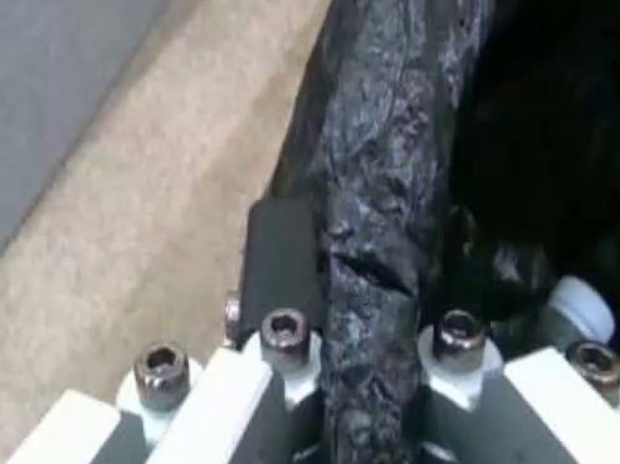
Is the distance from the camera to point (143, 301) smaller than the distance from the camera to point (405, 39)? Return a boolean.
false

Find the depth of point (453, 91).
around 11.1 cm

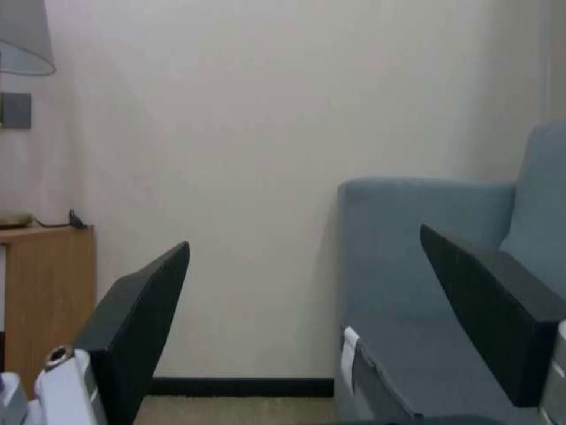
Is the distance from the camera to point (467, 189) smaller than the distance from the camera to point (249, 294)? Return a boolean.
true

Find the depth of point (252, 98).
around 100.4 cm

